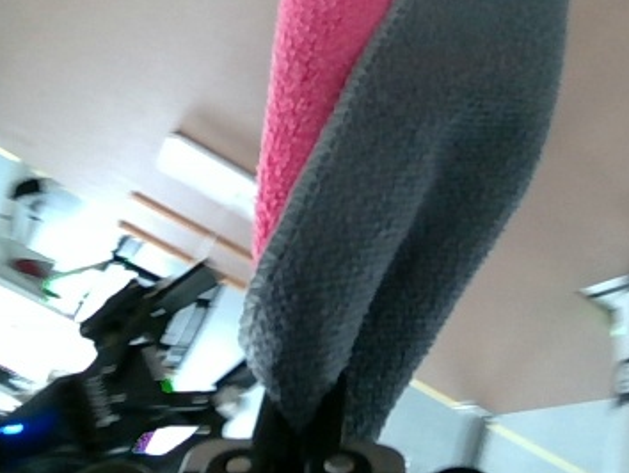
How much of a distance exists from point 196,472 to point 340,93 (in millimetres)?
81

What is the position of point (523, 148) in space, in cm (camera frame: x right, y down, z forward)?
(5.0, -2.1, 16.0)

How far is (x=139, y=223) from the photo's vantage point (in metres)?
1.19

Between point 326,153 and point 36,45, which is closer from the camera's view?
point 326,153

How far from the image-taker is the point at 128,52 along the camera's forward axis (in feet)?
2.73

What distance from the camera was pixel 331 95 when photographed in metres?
0.15

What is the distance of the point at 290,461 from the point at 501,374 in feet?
3.75

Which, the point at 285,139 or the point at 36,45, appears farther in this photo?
the point at 36,45

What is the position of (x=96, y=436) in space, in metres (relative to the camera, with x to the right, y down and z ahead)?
(-0.129, 0.118, 0.433)

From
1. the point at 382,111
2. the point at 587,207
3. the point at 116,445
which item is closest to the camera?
the point at 382,111

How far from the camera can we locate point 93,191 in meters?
1.23

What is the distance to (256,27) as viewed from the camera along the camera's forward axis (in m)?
0.70

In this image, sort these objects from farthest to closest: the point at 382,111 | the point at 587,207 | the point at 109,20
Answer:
the point at 109,20 → the point at 587,207 → the point at 382,111

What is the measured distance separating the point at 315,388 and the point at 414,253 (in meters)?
0.04

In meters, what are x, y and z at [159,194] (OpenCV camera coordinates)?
(-0.247, -0.069, 1.117)

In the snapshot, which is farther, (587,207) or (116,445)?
(587,207)

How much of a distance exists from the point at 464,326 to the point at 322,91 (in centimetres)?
100.5

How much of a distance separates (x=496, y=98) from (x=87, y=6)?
0.74 meters

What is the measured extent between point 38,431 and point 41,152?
2.805ft

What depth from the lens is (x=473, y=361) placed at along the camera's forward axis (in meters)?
1.22

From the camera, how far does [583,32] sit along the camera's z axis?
0.54 m

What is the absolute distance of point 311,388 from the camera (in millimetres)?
148

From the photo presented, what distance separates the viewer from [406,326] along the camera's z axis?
0.17 m
